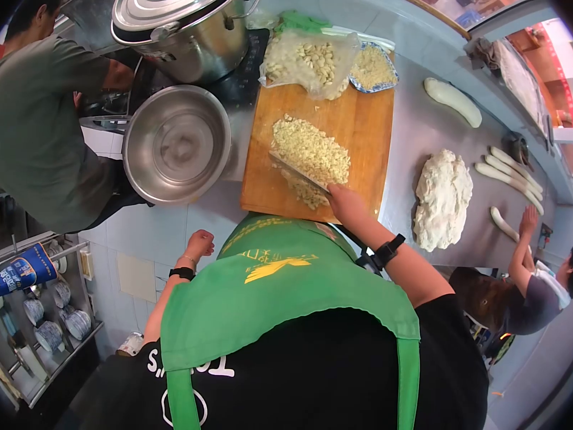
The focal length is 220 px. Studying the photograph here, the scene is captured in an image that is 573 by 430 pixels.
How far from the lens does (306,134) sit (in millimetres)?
598

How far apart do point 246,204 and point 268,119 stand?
0.847ft

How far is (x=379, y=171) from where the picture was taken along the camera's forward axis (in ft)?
2.111

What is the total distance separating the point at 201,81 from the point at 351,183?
1.772 ft

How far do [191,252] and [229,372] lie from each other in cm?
46.1

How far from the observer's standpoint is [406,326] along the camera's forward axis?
0.161 meters

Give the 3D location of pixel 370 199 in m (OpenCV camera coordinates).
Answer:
(0.265, -0.049, 0.660)

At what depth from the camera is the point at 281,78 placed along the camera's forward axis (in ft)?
1.734

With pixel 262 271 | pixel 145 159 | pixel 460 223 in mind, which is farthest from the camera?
pixel 460 223

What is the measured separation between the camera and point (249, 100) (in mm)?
597

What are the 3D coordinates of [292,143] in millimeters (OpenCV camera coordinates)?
(16, -202, 604)

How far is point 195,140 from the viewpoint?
1.956 ft

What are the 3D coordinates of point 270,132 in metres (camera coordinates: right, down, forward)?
(-0.045, -0.239, 0.604)

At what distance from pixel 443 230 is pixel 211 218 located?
1.254 meters

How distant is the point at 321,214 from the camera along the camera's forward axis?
66.6 centimetres

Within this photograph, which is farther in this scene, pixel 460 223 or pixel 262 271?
pixel 460 223

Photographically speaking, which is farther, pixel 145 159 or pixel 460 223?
pixel 460 223

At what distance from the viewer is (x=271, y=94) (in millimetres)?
584

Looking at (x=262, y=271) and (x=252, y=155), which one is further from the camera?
(x=252, y=155)

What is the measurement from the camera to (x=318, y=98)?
542 millimetres

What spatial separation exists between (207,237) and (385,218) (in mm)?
595

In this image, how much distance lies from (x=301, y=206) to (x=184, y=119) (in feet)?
1.461

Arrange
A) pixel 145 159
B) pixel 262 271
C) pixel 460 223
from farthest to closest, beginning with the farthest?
1. pixel 460 223
2. pixel 145 159
3. pixel 262 271
